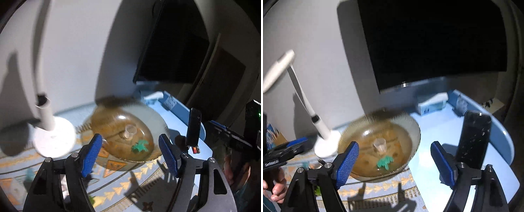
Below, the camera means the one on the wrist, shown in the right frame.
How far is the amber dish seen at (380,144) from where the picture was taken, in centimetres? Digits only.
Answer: 35.3
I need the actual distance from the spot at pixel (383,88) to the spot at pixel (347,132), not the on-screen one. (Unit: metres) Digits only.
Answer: 0.205
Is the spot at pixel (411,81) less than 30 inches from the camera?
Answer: yes
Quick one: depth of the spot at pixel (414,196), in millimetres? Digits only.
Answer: 198
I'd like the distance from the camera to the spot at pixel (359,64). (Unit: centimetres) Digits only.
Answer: 37.9
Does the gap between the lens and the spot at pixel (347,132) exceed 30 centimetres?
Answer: yes
